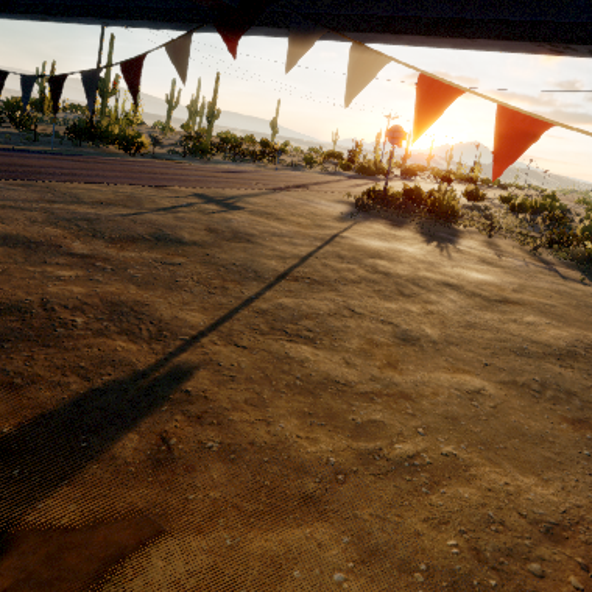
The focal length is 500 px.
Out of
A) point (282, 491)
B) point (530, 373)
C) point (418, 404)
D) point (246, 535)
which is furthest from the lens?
point (530, 373)

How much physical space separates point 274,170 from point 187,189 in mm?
20145

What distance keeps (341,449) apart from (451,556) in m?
1.69

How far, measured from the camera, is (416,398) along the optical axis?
7.36 m

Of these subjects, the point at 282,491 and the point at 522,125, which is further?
the point at 282,491

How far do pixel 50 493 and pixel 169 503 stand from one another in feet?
3.27

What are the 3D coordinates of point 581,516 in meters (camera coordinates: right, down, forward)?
(3.06, 2.31, 5.32)

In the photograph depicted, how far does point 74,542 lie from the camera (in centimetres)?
442

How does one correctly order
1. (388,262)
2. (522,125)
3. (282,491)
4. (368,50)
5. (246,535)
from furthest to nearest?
(388,262), (282,491), (246,535), (368,50), (522,125)

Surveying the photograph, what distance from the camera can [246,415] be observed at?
6410 mm

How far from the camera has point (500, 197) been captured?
51529 mm

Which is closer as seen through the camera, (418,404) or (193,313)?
(418,404)

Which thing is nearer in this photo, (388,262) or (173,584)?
(173,584)

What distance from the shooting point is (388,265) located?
47.2ft

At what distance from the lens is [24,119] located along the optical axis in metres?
35.8

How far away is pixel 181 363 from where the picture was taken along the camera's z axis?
7383 millimetres

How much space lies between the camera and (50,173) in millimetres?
18762

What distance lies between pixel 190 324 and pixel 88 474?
3.65 meters

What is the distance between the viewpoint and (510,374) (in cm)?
858

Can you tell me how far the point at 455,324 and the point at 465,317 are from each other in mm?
692

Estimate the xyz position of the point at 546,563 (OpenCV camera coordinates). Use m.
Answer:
(2.31, 2.40, 4.67)

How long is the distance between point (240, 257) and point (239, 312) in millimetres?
3603

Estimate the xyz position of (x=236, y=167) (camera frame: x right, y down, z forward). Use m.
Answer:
(-4.26, -9.66, 36.71)
